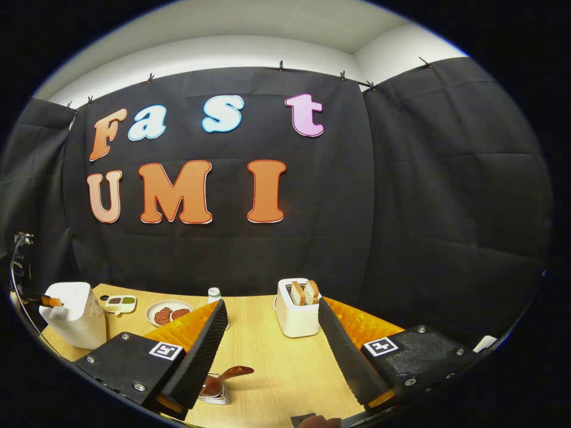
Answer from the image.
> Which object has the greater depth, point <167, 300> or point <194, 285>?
Point <194, 285> is more distant.
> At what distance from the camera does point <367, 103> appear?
It's about 33.7 inches away.
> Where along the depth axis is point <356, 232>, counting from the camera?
It's roughly 35.9 inches from the lens.
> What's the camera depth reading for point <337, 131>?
That's 33.2 inches.
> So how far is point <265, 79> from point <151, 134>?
Straight line: 25.4 inches.
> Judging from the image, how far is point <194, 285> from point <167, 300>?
Roughly 7.8 inches.
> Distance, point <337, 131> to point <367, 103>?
About 13.5 inches apart.
